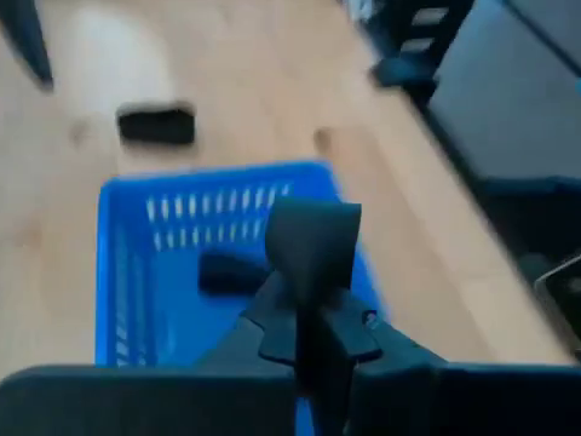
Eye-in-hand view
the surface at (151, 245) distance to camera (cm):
21
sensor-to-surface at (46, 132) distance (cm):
26
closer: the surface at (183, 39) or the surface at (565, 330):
surface at (565, 330)
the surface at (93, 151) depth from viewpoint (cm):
26
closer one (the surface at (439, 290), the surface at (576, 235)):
surface at (439, 290)
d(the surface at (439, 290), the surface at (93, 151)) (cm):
24
